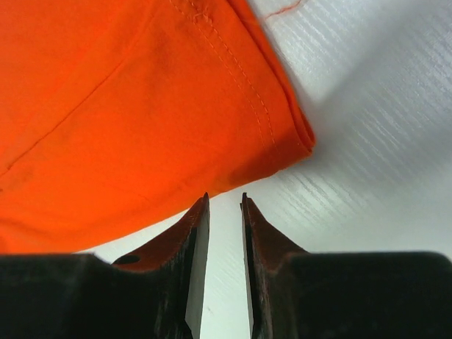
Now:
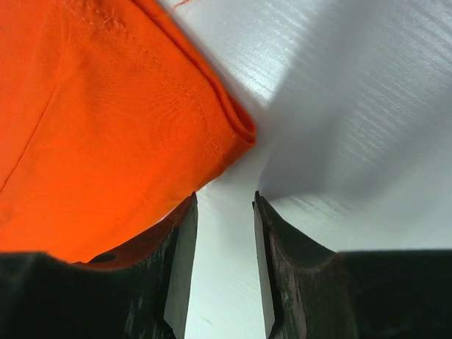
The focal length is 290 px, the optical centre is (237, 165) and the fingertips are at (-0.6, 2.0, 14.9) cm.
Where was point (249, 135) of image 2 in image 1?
[311, 145]
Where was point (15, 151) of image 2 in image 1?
[56, 117]
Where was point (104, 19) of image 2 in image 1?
[196, 12]
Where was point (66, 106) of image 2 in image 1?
[125, 83]
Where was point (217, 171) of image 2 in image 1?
[269, 172]
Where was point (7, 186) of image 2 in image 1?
[35, 148]
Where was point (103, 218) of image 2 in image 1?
[131, 196]
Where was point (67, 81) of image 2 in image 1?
[134, 61]
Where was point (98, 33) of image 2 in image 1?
[184, 23]
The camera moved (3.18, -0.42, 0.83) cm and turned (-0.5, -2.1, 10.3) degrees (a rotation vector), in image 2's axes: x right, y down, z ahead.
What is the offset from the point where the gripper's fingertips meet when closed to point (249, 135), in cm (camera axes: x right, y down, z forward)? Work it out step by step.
In image 1: (311, 145)
Lens distortion: small
With the camera's turn undone = (311, 145) rotated by (0.5, 2.1, -10.3) degrees = (317, 128)
Parallax in x = 317 − 249 = 68 px
Pixels from centre = 317 − 237 = 80 px
Depth = (focal length × move right − pixels from centre × move ahead) / parallax = (290 × 3.18 − 80 × 0.83) / 68 = (922.2 − 66.4) / 68 = 855.8 / 68 = 12.6 cm
Right of the camera = (x − centre x) × depth / focal length = (249 − 237) × 12.6 / 290 = 0.5 cm
Down from the camera = (y − centre y) × depth / focal length = (135 − 165) × 12.6 / 290 = -1.3 cm
From the fingertips = (right, down, depth) − fingertips = (0.5, -1.3, 12.6) − (-0.6, 2.0, 14.9) = (1.1, -3.3, -2.3) cm
Between the fingers? no
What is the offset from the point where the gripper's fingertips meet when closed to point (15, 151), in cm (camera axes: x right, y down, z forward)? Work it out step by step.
In image 1: (56, 117)
Lens distortion: small
With the camera's turn undone = (56, 117) rotated by (0.5, 2.1, -10.3) degrees = (65, 147)
Parallax in x = 65 − 15 = 50 px
Pixels from centre = 65 − 237 = -172 px
Depth = (focal length × move right − pixels from centre × move ahead) / parallax = (290 × 3.18 − (-172) × 0.83) / 50 = (922.2 − (-142.76)) / 50 = 1064.96 / 50 = 21.3 cm
Right of the camera ≈ -16.6 cm
Down from the camera ≈ -1.0 cm
From the fingertips = (right, down, depth) − fingertips = (-16.6, -1.0, 21.3) − (-0.6, 2.0, 14.9) = (-16.0, -3.0, 6.4) cm
Between the fingers? no
